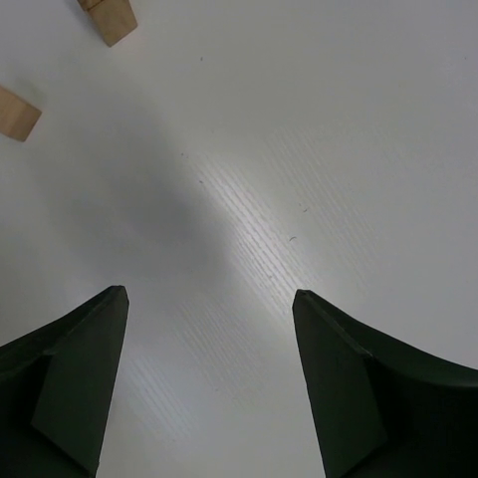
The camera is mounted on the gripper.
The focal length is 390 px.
Which direction in the camera image, right or left, would you advise sending the gripper so it ends up nearer the small light tan wooden cube near [2, 110]? -> left
Which way, left or right in the camera's view, would the small light tan wooden cube near [2, 110] move if kicked on the side turned away from the tan block near [113, 15]? -> right
Suppose two copies of the tan block near [113, 15] slid sideways at the same speed in opposite directions. Which way, left or right, is the one that exits the photo last going? -> right
